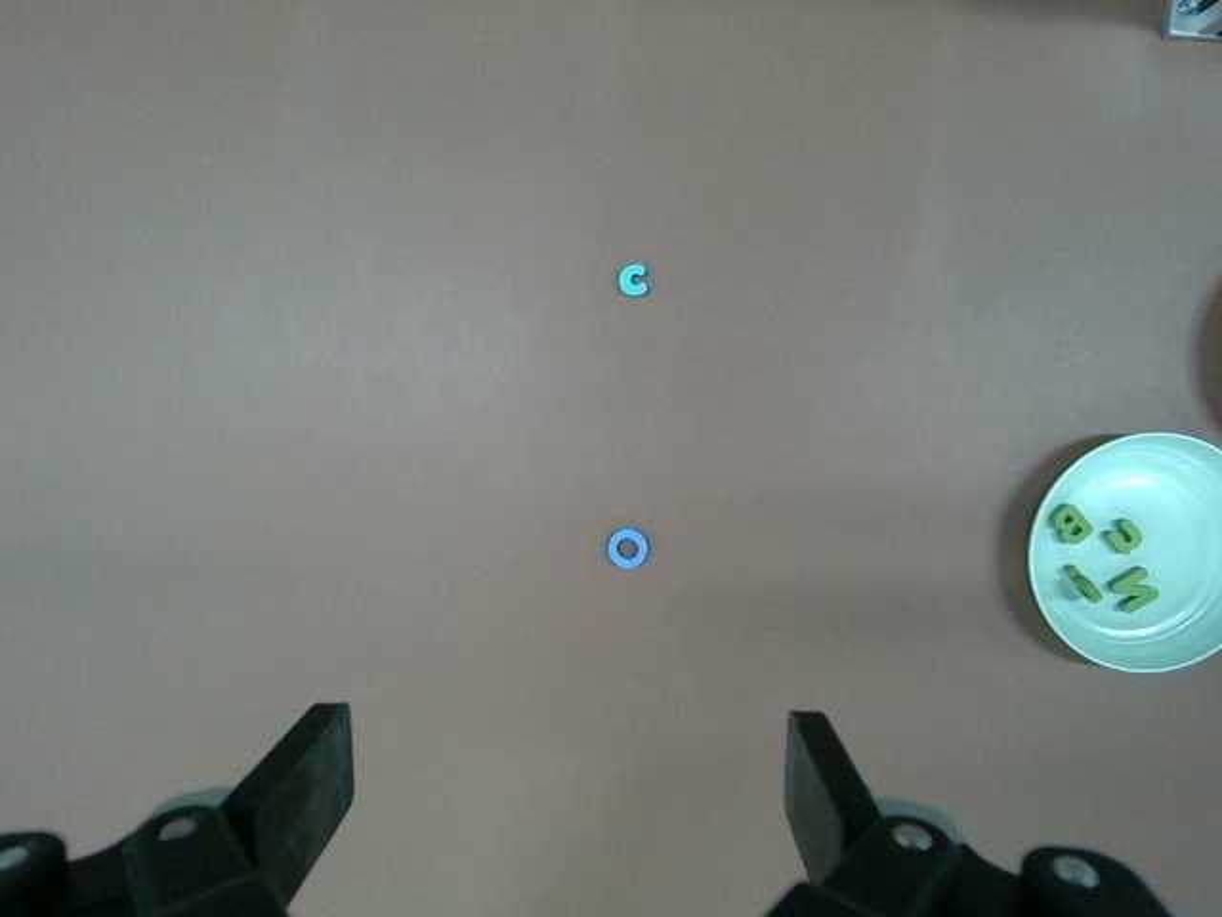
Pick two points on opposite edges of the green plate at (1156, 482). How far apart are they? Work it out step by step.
Physical size ~ 19.2 cm
Opposite edges: (1125, 438), (1125, 669)
Size in the image = 669 - 438 = 231 px
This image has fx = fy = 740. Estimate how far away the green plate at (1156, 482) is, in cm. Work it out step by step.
Depth = focal length * physical size / size in the image = 740 * 19.2 / 231 = 61.5 cm
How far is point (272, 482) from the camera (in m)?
0.626
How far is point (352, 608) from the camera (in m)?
0.633
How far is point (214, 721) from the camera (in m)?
0.642
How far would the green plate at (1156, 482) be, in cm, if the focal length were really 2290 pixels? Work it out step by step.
Depth = focal length * physical size / size in the image = 2290 * 19.2 / 231 = 190.3 cm
